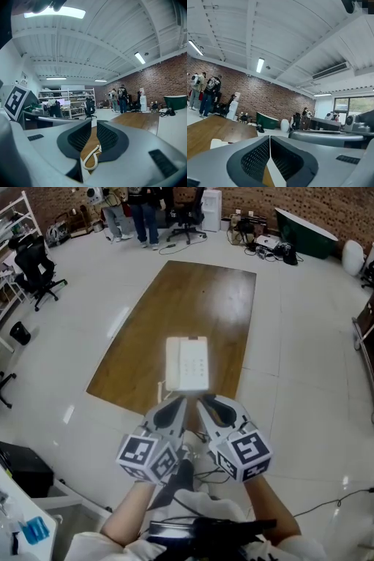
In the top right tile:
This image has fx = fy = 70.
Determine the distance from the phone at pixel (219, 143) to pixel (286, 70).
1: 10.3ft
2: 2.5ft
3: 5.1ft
1
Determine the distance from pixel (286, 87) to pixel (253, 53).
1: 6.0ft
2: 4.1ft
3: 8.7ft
3
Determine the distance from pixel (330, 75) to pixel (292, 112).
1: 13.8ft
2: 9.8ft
2
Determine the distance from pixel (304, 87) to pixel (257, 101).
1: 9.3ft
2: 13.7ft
1
